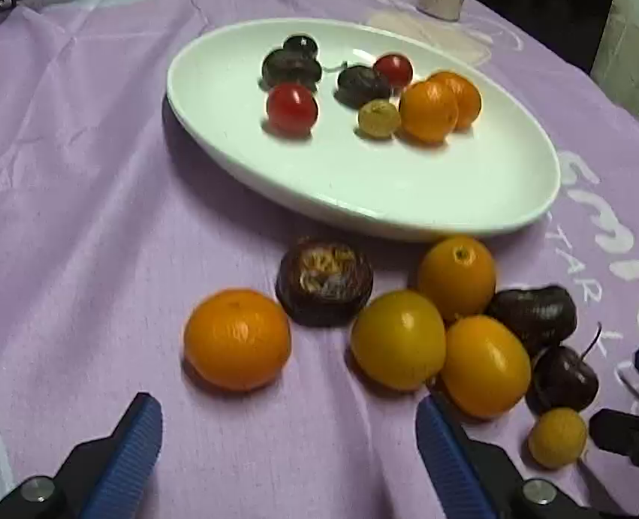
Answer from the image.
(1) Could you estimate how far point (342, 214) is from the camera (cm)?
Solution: Somewhere near 19.2 centimetres.
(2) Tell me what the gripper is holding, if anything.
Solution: The gripper isn't holding anything; its jaws are open.
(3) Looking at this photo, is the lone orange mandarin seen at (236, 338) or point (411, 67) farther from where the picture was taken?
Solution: That would be point (411, 67).
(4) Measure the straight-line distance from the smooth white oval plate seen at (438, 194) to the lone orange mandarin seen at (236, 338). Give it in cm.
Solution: Looks like 16.2 centimetres.
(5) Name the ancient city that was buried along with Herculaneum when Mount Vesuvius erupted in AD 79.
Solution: Pompeii
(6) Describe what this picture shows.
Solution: An open gripper with blue-padded fingers faces a group of orange, yellow and dark fruits on a purple cloth, with more small fruits on a white oval plate behind them.
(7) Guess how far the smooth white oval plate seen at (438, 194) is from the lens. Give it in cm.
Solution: I'd say 26.1 centimetres.
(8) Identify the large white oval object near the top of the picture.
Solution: It is a shallow white plate or dish.
